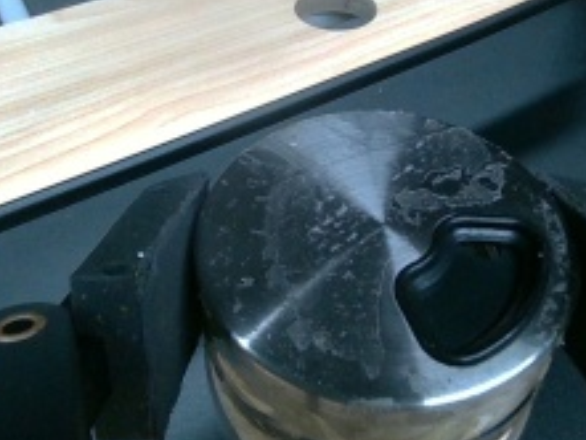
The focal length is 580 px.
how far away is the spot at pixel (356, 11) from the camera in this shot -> 33.9 centimetres
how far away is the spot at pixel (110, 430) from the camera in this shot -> 7.5 centimetres
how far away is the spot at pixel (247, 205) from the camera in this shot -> 8.0 centimetres
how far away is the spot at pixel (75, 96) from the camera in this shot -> 28.4 centimetres
